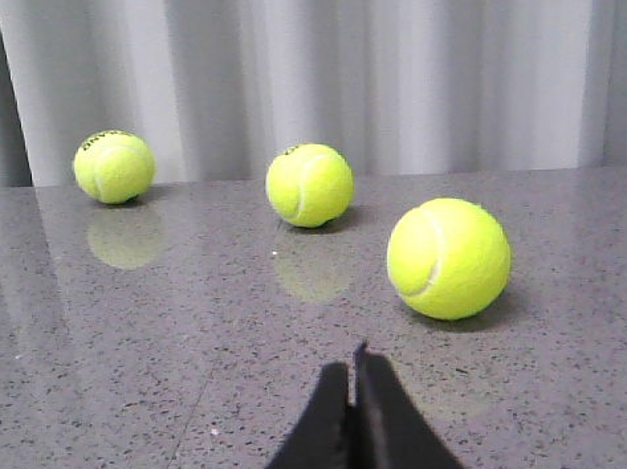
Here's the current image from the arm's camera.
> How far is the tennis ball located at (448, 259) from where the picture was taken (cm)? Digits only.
32.5
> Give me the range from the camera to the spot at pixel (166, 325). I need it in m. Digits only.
0.374
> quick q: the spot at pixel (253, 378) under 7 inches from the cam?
No
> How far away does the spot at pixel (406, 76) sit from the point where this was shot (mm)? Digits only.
633
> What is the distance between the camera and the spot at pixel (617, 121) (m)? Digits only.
0.647
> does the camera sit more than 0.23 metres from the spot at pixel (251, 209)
Yes
